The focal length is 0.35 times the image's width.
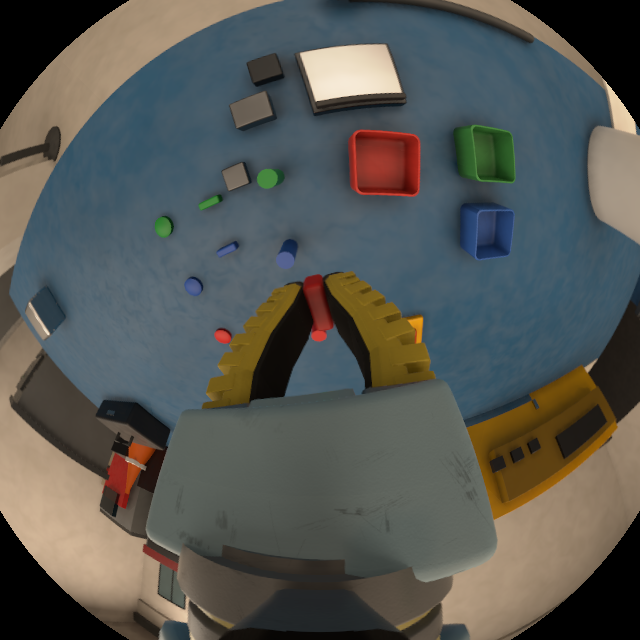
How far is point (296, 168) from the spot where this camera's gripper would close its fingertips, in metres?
0.219

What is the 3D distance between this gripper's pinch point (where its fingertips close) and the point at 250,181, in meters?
0.224

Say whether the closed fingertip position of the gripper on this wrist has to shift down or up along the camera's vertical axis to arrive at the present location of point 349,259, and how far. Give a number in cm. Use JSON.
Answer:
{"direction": "up", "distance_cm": 8.0}

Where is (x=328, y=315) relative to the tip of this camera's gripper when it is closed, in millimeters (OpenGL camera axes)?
(6, -10, 3)

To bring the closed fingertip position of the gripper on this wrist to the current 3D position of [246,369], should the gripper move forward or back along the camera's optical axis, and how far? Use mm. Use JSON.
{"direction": "back", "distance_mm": 56}

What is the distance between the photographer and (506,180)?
0.198 meters

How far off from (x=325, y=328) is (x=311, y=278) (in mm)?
33

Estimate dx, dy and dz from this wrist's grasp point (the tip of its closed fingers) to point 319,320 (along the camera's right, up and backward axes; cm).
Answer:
(0.1, -1.3, 0.1)

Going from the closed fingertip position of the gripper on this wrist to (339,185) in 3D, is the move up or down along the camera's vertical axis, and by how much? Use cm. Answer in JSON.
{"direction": "up", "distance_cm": 16.8}

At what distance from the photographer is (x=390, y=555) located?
2.1cm

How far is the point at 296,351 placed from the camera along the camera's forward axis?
0.119m

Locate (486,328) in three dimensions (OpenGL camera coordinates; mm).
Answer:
(387, -20, -422)

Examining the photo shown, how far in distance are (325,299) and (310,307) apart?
10 millimetres

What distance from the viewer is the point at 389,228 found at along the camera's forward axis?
30.1 cm

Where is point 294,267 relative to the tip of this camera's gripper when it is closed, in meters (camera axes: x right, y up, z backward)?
(-0.039, 0.069, -0.202)

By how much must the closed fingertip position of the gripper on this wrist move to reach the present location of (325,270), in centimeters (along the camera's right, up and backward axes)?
(1.0, 6.5, -20.5)

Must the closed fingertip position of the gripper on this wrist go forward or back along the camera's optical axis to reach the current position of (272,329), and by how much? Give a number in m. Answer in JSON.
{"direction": "back", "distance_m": 0.036}

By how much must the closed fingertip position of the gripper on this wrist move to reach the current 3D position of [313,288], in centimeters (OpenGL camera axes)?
(-0.3, 0.5, 1.5)

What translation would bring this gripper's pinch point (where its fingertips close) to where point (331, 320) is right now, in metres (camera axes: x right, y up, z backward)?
(0.008, -0.013, 0.000)
